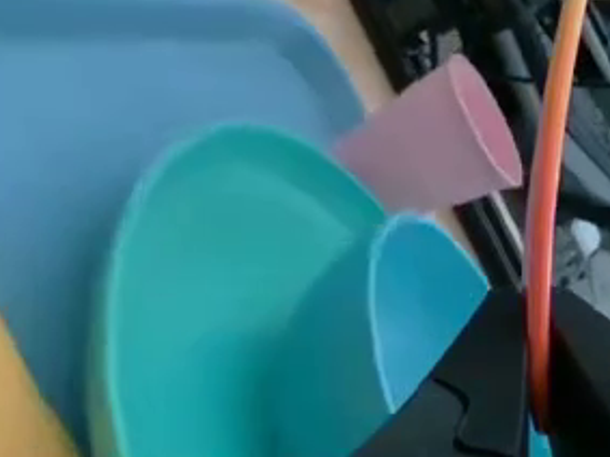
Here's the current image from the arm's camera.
Which object lies further away from the lens, pixel (x=468, y=147) or pixel (x=236, y=438)?
Pixel (x=468, y=147).
Find the distance between pixel (x=231, y=5) and the camera. Measure in inches.
Roughly 15.3 inches.
Work out how far pixel (x=50, y=205) is from the camera's viewpoint. Measure in inches.
Roughly 10.3 inches.
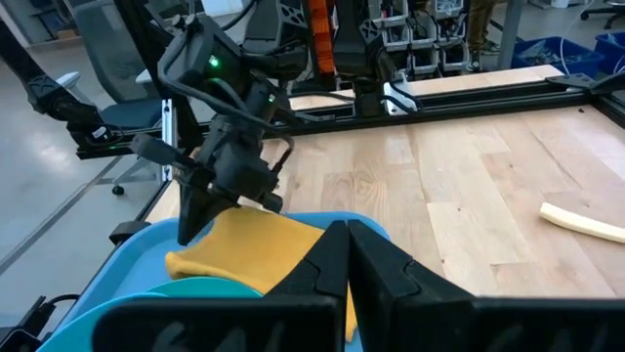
Which object lies further away from the lens, pixel (x=108, y=276) or pixel (x=22, y=161)?
Pixel (x=22, y=161).
Find the distance between pixel (x=383, y=143) and the camera. Measure in inches.
Roughly 21.1 inches.
Work out how far pixel (x=417, y=190) is from the camera's viewpoint. Measure in inches.
Roughly 17.0 inches.
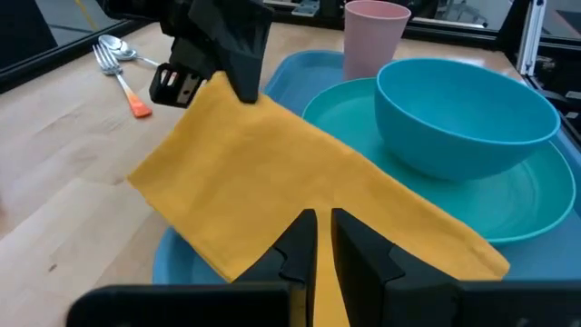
Which object lies further away from the lens, pixel (x=345, y=226) or pixel (x=310, y=92)?
Pixel (x=310, y=92).
Find the distance between pixel (x=44, y=238) and the camera. Measure in inches.
Roughly 9.0 inches.
Work out how far pixel (x=136, y=63) is from the camera's viewpoint. Measure in inches.
Roughly 18.7 inches.
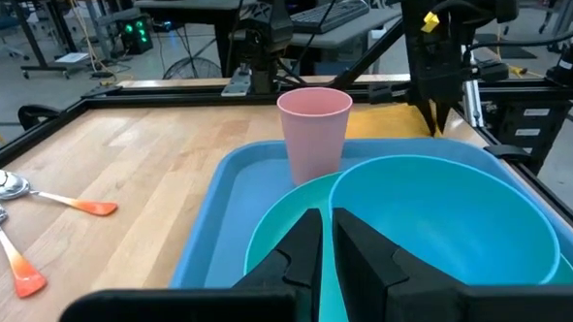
Which object lies further away from the lens, pixel (x=148, y=40) or pixel (x=464, y=93)?
Pixel (x=148, y=40).
Find the distance between pixel (x=450, y=257) and the camera. Measure in inches.
Roughly 9.9 inches.
Work out how far pixel (x=242, y=298) is from the camera's viewpoint. Measure in inches.
Roughly 1.4 inches.
